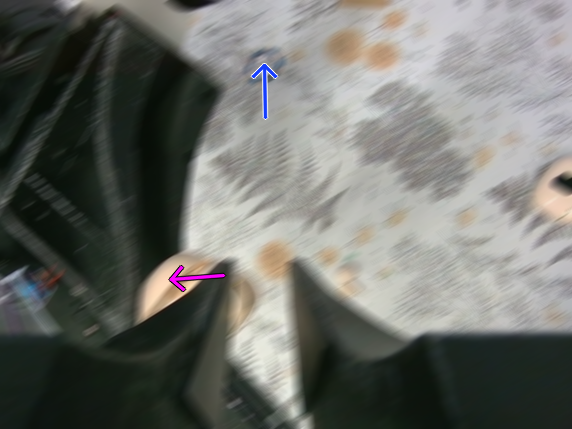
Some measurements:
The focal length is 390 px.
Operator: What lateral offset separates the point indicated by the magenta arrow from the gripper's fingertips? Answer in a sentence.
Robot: In the left-right direction, the point indicated by the magenta arrow is displaced from the claw by 36 mm to the left.
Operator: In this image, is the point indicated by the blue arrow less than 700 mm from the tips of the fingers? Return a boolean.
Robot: true
